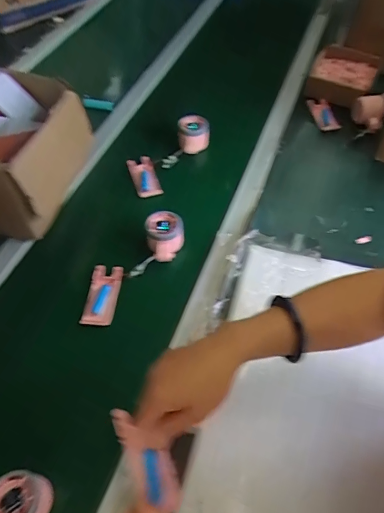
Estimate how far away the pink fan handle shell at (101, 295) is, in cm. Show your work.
Endpoints: (114, 266), (97, 326)
True size ~ 9.9 cm
Size in the image = sqrt((114 - 97)**2 + (326 - 266)**2) = 62 px
Focal length ~ 390 px
Depth = focal length * true size / size in the image = 390 * 9.9 / 62 = 62.3 cm
